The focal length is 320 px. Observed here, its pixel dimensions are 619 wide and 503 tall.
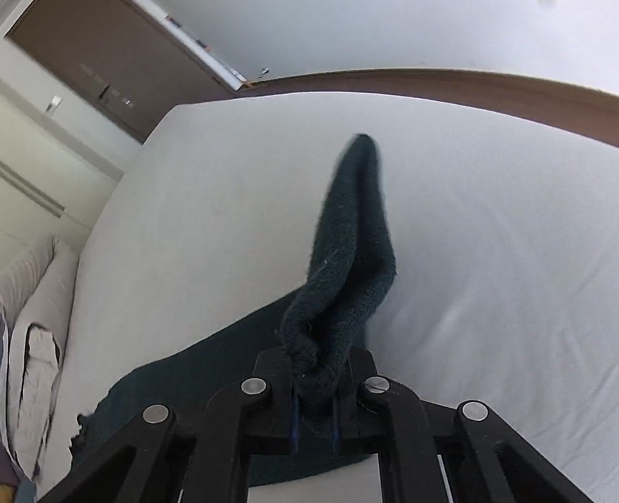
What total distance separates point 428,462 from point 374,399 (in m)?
0.025

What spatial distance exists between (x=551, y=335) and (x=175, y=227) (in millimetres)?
526

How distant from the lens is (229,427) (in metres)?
0.064

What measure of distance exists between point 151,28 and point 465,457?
3.173 meters

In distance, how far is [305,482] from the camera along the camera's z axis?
179 millimetres

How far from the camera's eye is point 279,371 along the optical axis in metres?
0.091

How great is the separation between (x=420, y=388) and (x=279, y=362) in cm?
12.2

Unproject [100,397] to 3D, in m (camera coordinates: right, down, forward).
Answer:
(-0.377, 0.262, 0.430)

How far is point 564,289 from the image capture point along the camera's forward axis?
13.9 centimetres

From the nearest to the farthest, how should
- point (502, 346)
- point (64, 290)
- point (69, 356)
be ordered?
1. point (502, 346)
2. point (69, 356)
3. point (64, 290)

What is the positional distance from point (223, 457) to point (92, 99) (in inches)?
122.44

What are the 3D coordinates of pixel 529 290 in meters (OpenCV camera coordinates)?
(0.130, 0.024, 0.153)

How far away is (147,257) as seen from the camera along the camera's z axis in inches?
21.26

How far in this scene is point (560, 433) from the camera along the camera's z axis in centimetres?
10.5

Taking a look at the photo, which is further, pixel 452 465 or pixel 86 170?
pixel 86 170

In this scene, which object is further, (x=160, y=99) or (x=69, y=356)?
(x=160, y=99)

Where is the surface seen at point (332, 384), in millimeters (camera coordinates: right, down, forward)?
(6, 38, 84)

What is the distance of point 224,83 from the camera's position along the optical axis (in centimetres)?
257.8

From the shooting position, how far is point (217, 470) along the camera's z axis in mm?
51

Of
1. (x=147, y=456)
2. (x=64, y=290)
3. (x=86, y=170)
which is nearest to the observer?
(x=147, y=456)

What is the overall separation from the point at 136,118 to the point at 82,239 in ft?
3.906

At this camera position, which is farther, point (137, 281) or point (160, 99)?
point (160, 99)
